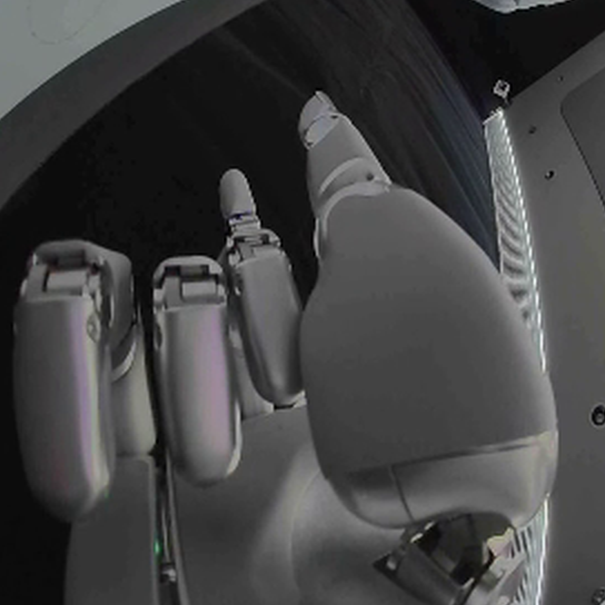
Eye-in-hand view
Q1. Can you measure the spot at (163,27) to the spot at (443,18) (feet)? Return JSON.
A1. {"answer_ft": 8.2}

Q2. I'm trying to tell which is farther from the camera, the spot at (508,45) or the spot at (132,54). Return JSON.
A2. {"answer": "spot at (508,45)"}

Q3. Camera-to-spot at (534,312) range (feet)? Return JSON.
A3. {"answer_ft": 5.0}

